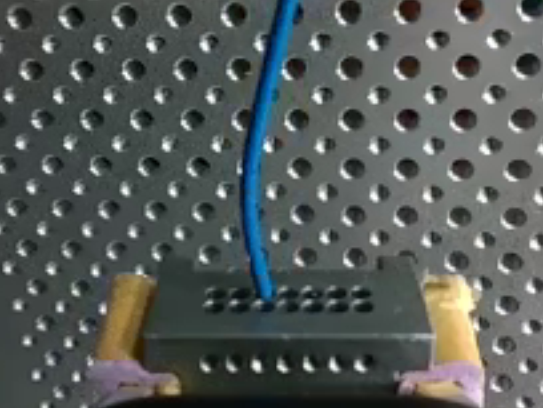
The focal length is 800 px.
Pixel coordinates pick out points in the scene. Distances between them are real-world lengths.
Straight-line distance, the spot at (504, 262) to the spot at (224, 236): 0.111m.
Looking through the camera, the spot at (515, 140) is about 0.284m away.
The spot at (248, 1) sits 0.275m from the camera.
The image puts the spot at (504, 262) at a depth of 0.312m.
